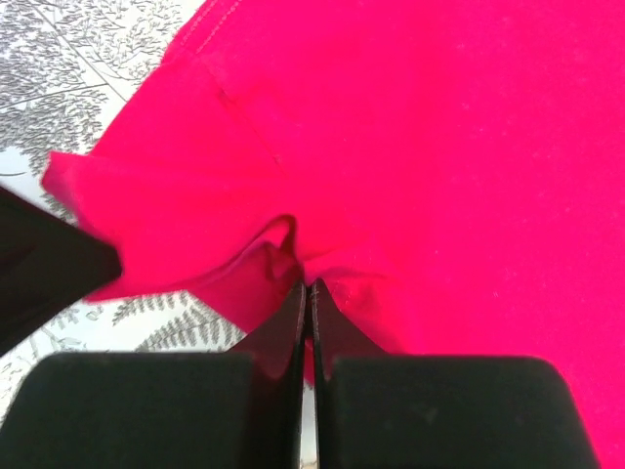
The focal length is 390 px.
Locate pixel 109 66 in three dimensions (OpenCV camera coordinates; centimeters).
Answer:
(-9.0, -7.6, 16.8)

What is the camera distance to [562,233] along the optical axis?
154 millimetres

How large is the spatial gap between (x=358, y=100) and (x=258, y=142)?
4.5 centimetres

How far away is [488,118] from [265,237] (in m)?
0.102

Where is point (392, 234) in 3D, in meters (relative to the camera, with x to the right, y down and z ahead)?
(0.032, -0.002, 0.155)

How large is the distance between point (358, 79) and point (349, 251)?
0.071 metres

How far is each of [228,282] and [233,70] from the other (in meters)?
0.086

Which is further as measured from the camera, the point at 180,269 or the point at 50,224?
the point at 180,269

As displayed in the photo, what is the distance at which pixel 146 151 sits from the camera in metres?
0.160

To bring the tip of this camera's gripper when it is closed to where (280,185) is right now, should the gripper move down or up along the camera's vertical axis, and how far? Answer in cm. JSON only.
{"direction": "up", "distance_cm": 4.1}

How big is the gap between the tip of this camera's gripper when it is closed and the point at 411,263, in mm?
42

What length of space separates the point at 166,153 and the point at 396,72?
0.331 feet

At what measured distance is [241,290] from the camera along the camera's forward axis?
15.7 cm

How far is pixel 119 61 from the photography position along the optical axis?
0.168 m

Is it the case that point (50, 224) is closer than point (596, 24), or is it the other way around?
point (50, 224)

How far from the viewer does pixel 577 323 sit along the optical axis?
15.3cm

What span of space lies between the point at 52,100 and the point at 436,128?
16.8 cm

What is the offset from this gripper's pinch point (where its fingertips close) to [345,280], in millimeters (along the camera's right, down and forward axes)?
(14, -3, 1)

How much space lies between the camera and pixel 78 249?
0.417 feet

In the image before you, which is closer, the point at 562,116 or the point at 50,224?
the point at 50,224

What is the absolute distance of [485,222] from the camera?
154 mm

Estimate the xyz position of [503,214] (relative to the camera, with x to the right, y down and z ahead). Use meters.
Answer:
(0.077, -0.010, 0.154)

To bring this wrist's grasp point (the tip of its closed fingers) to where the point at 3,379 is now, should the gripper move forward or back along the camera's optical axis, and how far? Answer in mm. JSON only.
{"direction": "forward", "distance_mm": 21}

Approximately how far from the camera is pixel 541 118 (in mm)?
154

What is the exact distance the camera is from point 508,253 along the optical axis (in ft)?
0.507
